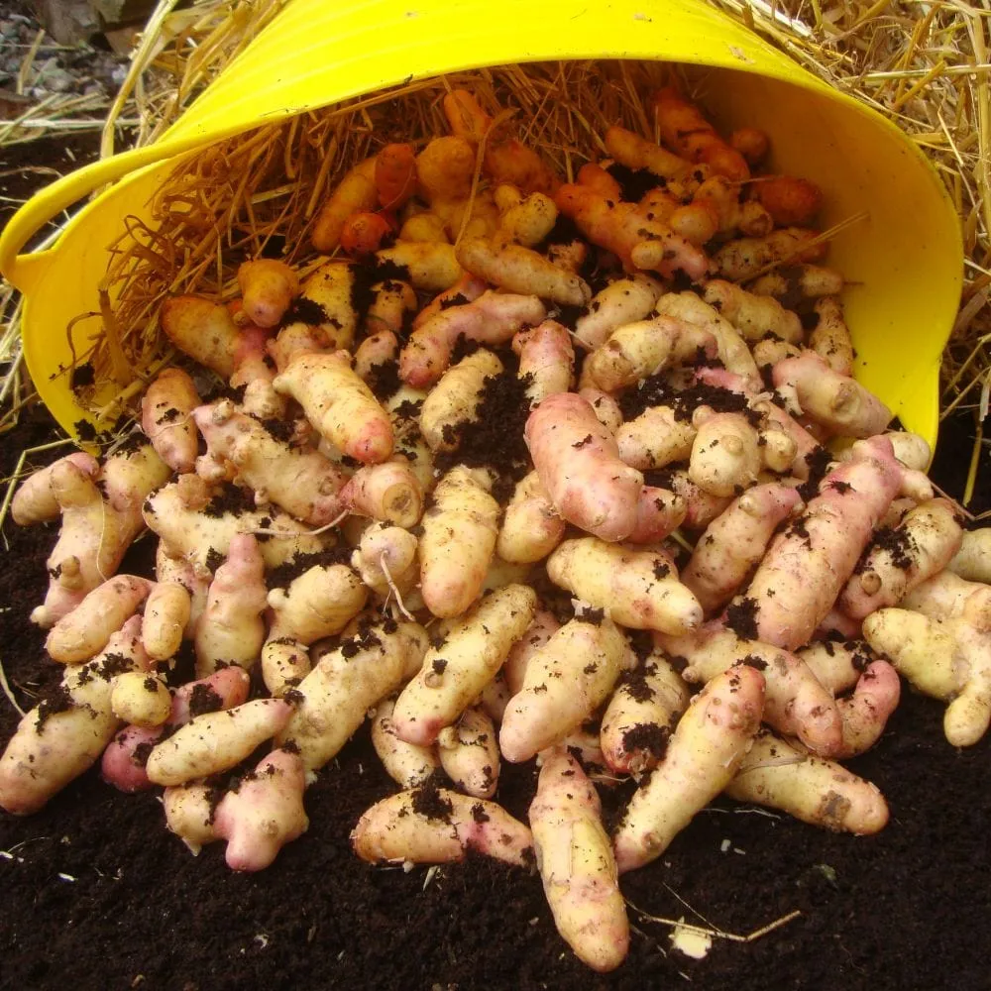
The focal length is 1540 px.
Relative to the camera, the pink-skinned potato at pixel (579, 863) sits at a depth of fifty-eight centimetres.
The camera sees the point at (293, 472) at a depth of seventy centimetres.
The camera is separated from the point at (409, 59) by sixty-three centimetres.
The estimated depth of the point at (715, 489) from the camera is sixty-seven centimetres.
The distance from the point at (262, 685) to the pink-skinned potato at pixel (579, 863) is eighteen centimetres.
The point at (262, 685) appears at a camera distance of sixty-eight centimetres.
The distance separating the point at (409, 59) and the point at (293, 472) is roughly nineteen centimetres.
